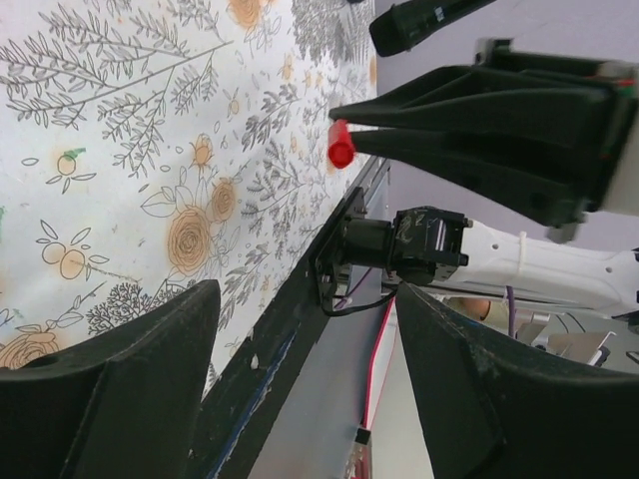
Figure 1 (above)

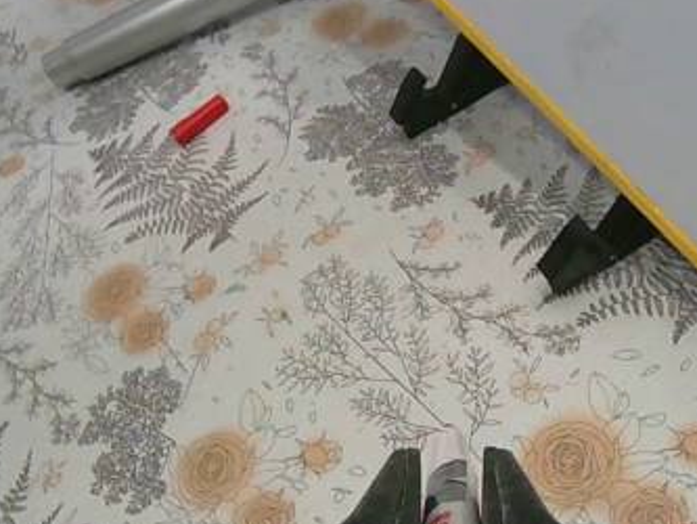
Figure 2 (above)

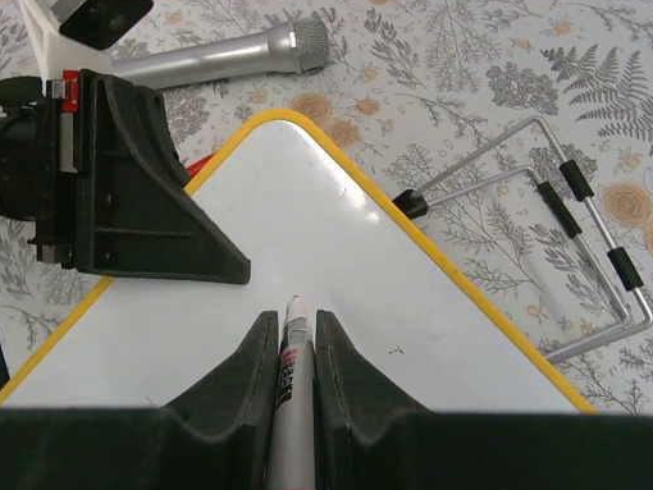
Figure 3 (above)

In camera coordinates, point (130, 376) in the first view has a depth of 0.081 m.
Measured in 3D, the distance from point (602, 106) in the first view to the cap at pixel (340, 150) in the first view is 0.103 m.
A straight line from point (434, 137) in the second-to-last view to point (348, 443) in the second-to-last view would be 0.194 m long.
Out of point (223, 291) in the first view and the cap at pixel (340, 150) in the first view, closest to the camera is the cap at pixel (340, 150) in the first view.
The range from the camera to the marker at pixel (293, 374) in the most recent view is 0.110 m.
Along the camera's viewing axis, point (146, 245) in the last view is 0.256 m out.
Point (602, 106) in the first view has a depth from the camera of 0.149 m.
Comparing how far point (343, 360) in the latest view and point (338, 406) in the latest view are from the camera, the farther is point (343, 360) in the latest view.
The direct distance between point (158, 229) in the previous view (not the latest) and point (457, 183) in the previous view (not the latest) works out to 0.187 m.
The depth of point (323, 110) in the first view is 0.421 m.
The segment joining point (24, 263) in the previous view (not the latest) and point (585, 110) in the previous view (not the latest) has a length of 0.364 m.
